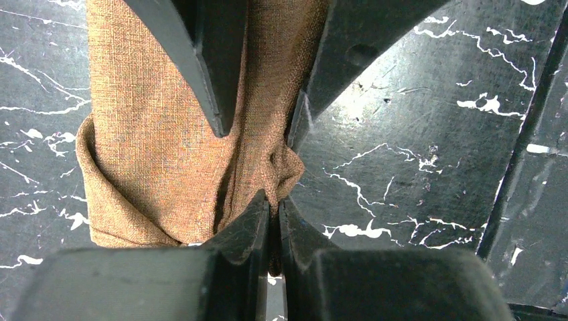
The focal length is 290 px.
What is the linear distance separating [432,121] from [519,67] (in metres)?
0.059

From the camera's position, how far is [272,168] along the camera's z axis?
0.133 m

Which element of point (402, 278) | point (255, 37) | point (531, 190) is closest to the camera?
point (402, 278)

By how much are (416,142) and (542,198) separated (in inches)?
3.85

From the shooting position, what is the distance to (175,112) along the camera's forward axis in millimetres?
170

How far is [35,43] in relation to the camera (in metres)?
0.172

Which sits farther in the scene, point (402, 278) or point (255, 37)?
point (255, 37)

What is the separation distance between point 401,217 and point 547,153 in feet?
0.334

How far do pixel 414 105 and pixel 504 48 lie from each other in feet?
0.199

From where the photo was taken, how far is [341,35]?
0.071 meters

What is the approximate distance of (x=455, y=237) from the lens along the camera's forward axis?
7.73 inches

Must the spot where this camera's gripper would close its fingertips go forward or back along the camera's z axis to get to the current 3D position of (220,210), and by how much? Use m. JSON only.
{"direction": "forward", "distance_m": 0.023}

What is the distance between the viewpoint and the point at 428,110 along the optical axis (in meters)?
0.179

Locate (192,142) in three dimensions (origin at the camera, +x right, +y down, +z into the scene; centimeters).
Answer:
(-5.1, -1.3, 17.3)

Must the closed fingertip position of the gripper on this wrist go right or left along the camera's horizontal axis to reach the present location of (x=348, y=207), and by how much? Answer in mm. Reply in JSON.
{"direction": "right", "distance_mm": 49}

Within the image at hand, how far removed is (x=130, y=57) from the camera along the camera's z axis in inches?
6.33

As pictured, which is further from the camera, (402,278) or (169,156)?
(169,156)

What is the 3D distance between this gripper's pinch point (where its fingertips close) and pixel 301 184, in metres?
0.043

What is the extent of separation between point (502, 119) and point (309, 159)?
12.4 centimetres

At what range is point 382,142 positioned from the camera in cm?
18.3

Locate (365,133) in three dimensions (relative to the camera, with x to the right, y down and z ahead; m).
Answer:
(0.054, -0.019, 0.182)

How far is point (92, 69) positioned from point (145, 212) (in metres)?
0.088

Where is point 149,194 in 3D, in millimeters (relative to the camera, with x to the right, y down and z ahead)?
(-79, 19, 175)

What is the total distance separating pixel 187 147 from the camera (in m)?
0.174

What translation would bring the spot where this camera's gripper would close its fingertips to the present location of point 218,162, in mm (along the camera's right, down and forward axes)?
(-33, -18, 20)

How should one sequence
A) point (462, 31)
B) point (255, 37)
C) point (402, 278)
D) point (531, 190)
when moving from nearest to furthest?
point (402, 278)
point (255, 37)
point (462, 31)
point (531, 190)

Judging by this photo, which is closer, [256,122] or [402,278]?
[402,278]
